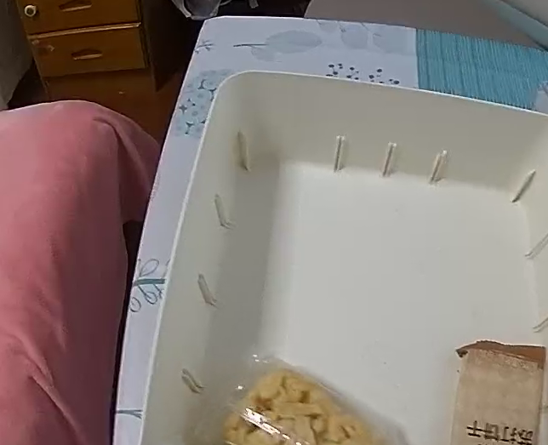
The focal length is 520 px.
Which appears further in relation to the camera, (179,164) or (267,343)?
(179,164)

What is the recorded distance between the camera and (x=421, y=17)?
86.8 centimetres

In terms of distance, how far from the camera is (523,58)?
1.662 ft

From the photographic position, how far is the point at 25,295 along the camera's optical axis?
50.7 cm

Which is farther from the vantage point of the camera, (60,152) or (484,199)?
(60,152)

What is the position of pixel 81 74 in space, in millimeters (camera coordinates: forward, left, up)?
(1366, 552, 422)

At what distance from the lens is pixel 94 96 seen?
1435 mm

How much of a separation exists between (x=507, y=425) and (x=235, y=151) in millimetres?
268

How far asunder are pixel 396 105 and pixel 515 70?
9.02 inches

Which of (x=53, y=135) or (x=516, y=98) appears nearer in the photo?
(x=516, y=98)

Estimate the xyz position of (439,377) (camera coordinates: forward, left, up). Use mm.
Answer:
(320, -107, -101)

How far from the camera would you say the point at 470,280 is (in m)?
0.359

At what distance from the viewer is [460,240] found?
37.8 cm

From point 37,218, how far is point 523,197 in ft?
1.621

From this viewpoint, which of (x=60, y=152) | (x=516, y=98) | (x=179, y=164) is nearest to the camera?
(x=179, y=164)

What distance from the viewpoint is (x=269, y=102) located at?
0.369 meters

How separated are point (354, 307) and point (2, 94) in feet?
4.382

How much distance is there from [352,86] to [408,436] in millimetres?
233

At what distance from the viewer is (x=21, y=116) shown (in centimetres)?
64.3

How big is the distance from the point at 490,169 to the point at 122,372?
0.309 m

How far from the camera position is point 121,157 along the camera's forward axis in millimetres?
687

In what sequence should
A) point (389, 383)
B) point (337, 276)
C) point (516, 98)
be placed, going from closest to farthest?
point (389, 383), point (337, 276), point (516, 98)

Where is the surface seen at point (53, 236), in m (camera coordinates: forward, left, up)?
(0.550, 0.248, -0.006)
